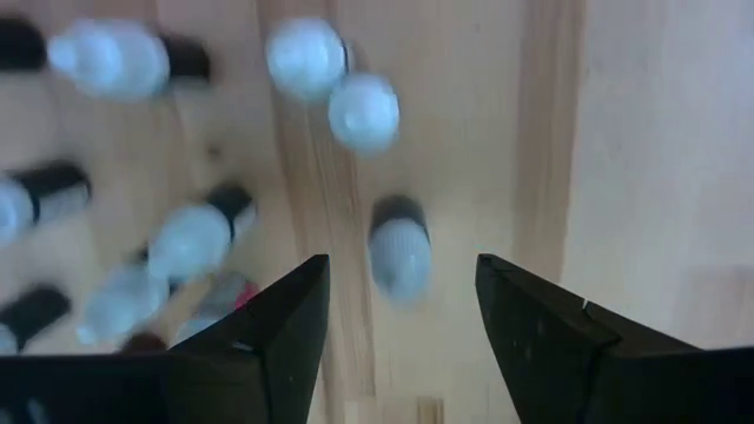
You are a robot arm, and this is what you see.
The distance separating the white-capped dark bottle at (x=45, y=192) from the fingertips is 11.8 centimetres.
